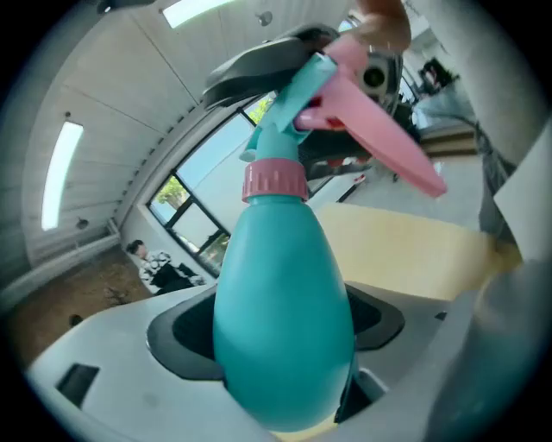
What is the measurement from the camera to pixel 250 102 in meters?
2.072

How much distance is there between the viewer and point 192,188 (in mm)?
2264

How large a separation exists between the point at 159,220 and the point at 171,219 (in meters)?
0.305

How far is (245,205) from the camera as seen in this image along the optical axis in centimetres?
250.5

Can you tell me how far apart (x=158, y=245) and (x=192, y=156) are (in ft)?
6.247

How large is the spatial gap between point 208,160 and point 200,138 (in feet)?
1.483

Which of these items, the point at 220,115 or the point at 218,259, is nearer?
the point at 220,115

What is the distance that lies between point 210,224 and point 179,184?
3.433ft

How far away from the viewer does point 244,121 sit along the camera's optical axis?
7.159 ft

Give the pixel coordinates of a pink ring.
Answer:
(274, 181)

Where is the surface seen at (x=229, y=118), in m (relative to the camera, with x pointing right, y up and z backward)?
(-0.976, 2.023, -2.098)

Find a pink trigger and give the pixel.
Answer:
(389, 142)

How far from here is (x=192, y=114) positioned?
160.4 cm

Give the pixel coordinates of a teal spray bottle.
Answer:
[280, 302]

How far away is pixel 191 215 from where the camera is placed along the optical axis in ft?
7.677

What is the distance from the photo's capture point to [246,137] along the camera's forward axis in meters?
2.260

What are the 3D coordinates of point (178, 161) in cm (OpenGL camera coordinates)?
(-194.5, 116.6, -203.5)

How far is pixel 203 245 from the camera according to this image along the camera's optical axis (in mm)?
2501
